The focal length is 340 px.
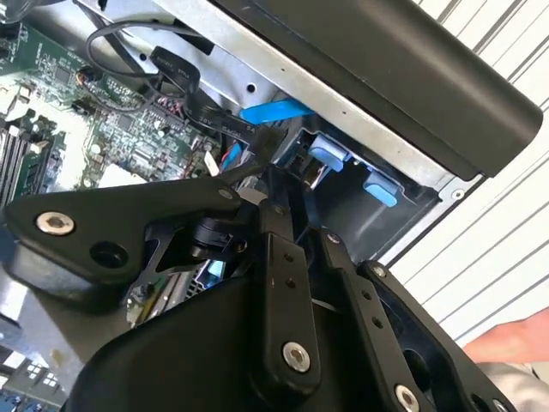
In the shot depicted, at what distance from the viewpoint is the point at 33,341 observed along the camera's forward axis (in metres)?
0.065

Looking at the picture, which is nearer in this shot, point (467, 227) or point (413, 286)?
point (467, 227)

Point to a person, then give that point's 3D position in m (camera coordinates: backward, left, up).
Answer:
(510,339), at (-0.526, -0.372, -0.211)

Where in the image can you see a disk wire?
(203, 108)

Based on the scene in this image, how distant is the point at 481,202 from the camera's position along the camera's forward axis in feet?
1.061

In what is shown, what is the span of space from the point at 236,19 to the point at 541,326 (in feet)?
2.053

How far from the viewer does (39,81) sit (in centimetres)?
28.3

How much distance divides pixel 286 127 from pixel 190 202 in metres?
0.072

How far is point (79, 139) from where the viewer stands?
306 millimetres

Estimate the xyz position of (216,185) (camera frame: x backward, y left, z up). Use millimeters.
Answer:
(-114, 19, 6)

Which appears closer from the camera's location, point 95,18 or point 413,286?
point 95,18

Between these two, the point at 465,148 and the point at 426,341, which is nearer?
the point at 426,341

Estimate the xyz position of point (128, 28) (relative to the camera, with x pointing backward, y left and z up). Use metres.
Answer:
(-0.186, 0.080, 0.097)

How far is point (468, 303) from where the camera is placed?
388 mm

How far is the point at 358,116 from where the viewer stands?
5.17 inches

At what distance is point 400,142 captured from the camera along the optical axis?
0.135 meters

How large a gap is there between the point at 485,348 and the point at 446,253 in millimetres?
293

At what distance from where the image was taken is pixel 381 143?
0.136 metres

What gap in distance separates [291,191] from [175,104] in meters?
0.169
